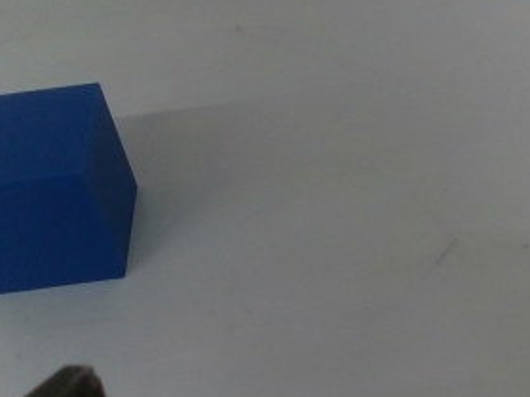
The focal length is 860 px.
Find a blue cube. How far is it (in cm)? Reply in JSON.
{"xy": [35, 190], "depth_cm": 27.7}
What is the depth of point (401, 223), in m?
0.32
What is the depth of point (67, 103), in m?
0.30
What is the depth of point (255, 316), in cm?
29.0
